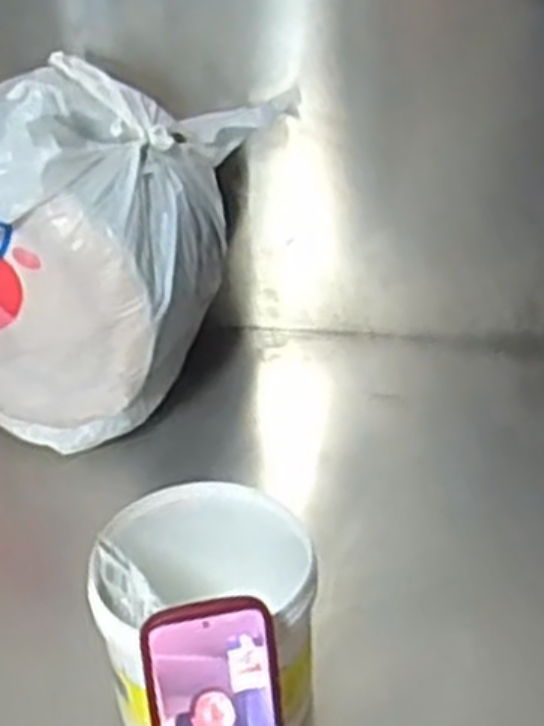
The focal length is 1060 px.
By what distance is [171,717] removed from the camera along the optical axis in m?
0.69

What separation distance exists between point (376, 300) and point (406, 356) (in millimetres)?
89

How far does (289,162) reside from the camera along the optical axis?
1176mm

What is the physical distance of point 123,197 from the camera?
3.119ft

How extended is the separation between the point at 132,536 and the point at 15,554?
0.35 metres

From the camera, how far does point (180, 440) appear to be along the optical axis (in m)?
1.26

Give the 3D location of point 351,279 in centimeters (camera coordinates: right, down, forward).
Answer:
(9.0, -9.5, 120.3)

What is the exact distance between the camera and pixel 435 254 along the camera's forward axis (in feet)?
3.83

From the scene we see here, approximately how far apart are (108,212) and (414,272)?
0.39m

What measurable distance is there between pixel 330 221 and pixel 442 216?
0.410ft

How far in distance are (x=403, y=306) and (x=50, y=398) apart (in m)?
0.41

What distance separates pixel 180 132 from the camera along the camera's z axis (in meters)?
1.02

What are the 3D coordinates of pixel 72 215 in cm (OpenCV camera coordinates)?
(-17.7, -13.1, 92.8)

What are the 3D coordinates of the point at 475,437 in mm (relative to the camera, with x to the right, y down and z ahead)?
(192, 69, 1025)

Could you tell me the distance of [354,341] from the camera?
117.2cm

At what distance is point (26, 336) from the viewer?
96.8 centimetres

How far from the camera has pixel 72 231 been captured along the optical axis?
92.9cm

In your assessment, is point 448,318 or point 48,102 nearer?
point 48,102

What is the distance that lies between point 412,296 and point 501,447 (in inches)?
9.35

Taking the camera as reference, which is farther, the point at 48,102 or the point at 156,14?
the point at 156,14

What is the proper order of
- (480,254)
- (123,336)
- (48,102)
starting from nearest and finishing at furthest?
1. (48,102)
2. (123,336)
3. (480,254)

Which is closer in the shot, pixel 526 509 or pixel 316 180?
pixel 526 509

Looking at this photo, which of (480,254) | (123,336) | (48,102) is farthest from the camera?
(480,254)
